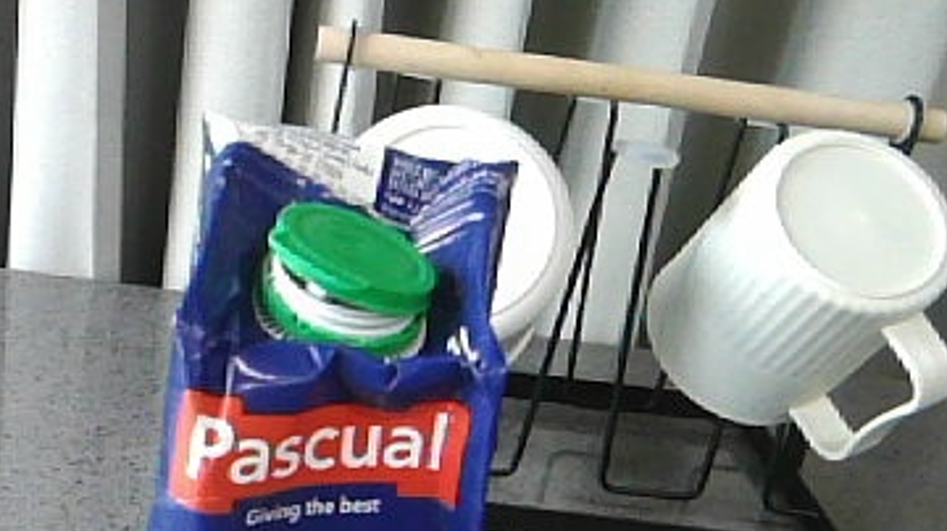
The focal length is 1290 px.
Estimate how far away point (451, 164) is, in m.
0.268
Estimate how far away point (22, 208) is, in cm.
67.5
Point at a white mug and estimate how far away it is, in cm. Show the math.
Location: (814, 269)
Edges: (728, 416), (936, 189)
Span in pixels = √((936 − 728)² + (416 − 189)²) = 308 px
True span ≈ 11.2 cm
Distance = focal length × true span / span in pixels = 1290 × 11.2 / 308 = 46.9 cm
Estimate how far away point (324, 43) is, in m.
0.488
